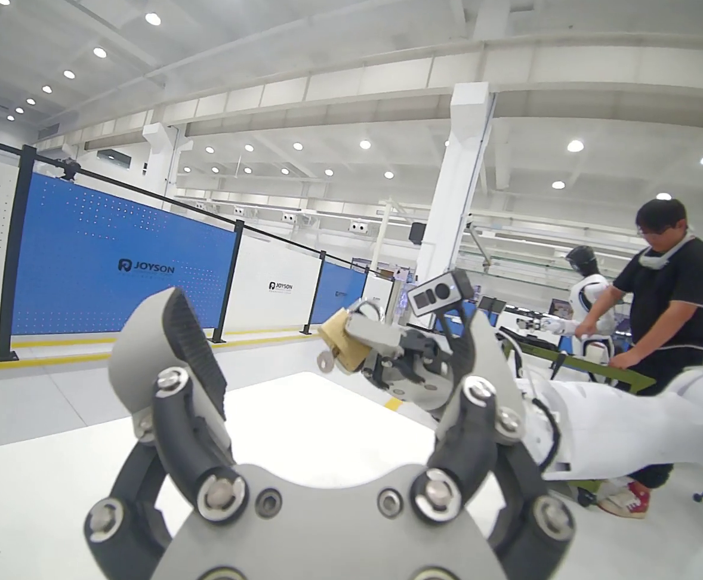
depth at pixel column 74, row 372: 1.425 m.
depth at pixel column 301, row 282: 3.569 m.
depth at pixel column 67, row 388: 1.282 m.
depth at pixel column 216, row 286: 2.503 m.
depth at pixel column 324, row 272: 3.956 m.
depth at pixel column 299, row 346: 3.180 m.
